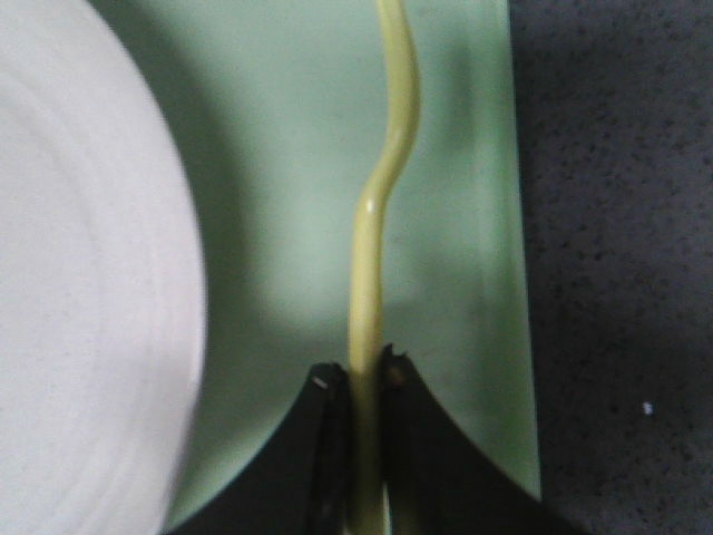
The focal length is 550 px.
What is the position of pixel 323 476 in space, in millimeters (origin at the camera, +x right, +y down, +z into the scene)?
(-4, 30, 75)

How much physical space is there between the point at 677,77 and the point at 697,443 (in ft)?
0.324

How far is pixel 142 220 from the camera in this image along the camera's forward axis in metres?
0.143

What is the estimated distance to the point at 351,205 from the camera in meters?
0.152

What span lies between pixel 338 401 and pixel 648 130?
0.117 meters

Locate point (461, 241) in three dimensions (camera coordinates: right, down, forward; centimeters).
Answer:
(3.0, -0.4, 15.0)

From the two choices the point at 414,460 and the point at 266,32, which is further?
the point at 266,32

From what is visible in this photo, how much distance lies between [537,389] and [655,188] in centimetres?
6.3

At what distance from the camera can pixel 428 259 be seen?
150 mm

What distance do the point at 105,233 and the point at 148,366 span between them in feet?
0.128

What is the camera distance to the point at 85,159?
0.148 m

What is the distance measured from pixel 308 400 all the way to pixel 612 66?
12.5 cm

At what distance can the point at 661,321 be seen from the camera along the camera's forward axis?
5.87 inches

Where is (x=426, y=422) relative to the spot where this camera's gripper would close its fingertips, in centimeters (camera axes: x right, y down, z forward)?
(0.9, -0.5, -3.0)

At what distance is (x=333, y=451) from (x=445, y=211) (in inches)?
3.37

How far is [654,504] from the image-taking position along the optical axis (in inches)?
5.78

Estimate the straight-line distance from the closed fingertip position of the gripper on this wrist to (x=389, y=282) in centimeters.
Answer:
4.3

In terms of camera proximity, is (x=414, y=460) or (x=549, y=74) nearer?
(x=414, y=460)

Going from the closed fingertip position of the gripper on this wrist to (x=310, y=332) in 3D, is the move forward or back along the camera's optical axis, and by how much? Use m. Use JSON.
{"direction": "forward", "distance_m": 0.035}

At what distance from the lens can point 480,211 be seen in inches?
5.87

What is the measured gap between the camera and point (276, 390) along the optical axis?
5.95 inches

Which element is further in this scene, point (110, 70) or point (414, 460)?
point (110, 70)

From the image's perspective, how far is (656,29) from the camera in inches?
6.03

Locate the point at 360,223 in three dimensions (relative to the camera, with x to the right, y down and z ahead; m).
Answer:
(0.002, -0.008, 0.140)

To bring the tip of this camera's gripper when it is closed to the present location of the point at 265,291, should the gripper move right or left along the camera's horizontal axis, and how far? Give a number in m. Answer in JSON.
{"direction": "left", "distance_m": 0.027}
